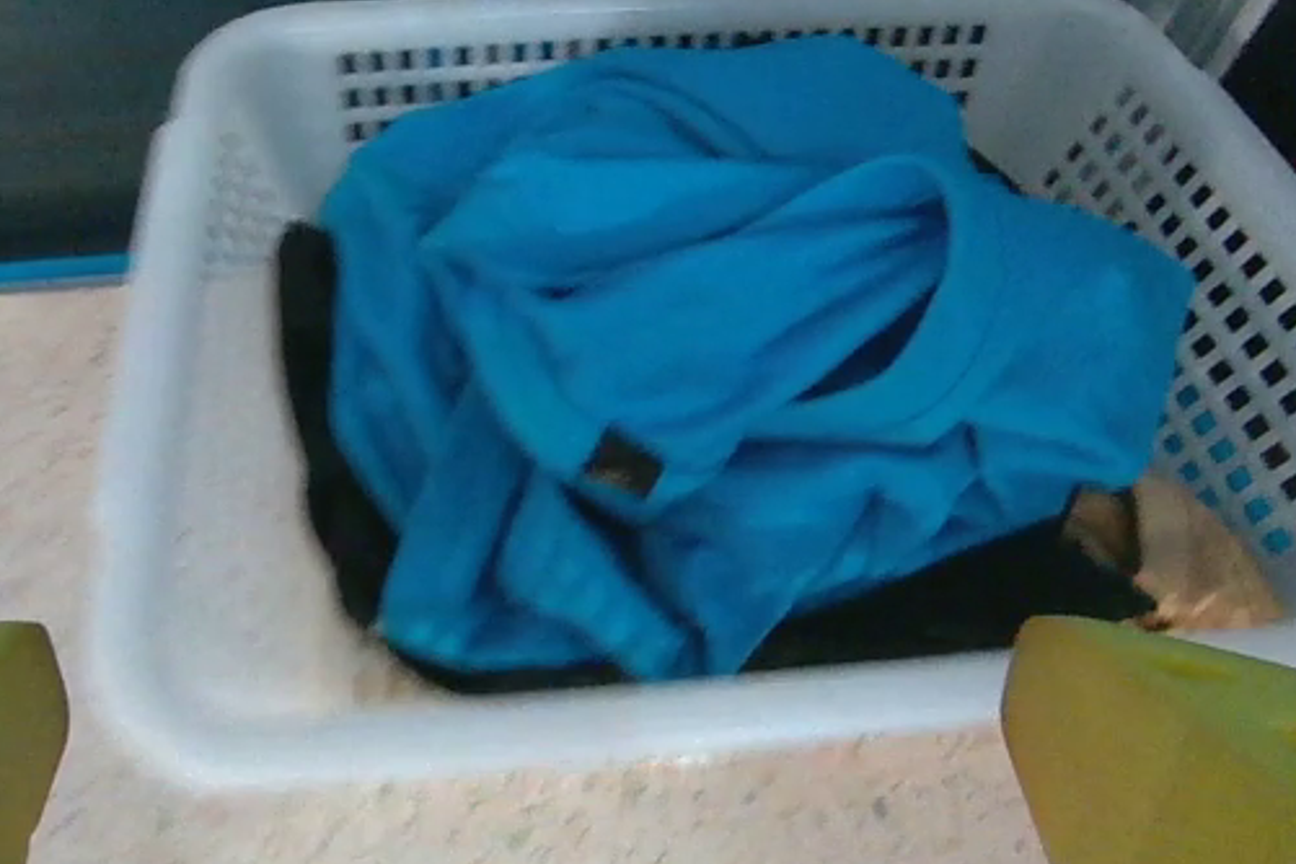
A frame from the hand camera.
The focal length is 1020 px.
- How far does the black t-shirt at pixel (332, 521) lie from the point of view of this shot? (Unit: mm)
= 302
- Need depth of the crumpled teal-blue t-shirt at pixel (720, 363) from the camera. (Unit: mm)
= 236
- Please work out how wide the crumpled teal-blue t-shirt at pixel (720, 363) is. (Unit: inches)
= 8.9
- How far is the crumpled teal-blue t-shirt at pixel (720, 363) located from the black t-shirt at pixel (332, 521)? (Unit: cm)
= 13.2
